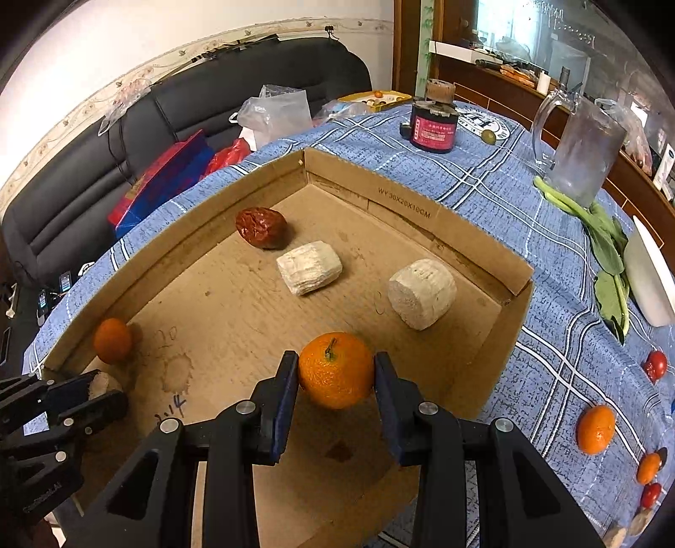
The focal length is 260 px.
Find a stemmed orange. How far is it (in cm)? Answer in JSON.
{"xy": [336, 375], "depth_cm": 10.2}
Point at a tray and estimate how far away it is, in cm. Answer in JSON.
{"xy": [422, 219], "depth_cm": 16.0}
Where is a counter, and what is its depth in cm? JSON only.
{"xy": [498, 177], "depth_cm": 23.3}
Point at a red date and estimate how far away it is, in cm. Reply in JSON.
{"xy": [260, 227], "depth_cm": 16.2}
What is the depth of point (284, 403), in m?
0.082
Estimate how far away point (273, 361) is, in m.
0.136
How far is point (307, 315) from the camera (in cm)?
15.1
